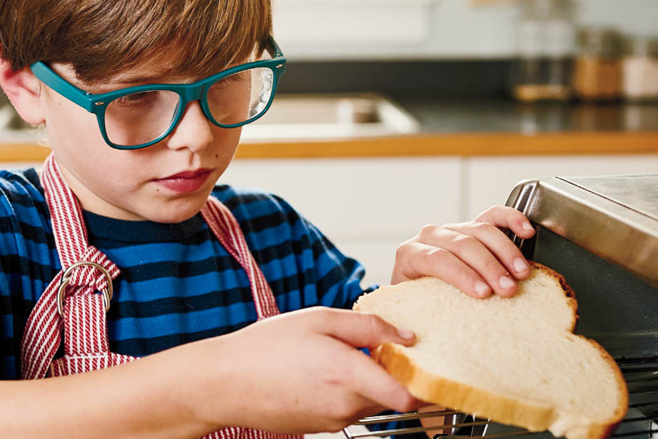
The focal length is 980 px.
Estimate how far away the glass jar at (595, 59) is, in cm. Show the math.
Opposite edges: (600, 27), (594, 101)
Actual size ≈ 19.8 cm
Apparent size = √((600 − 594)² + (101 − 27)²) = 74 px
Distance from the camera = focal length × actual size ÷ apparent size = 980 × 19.8 ÷ 74 = 262.2 cm
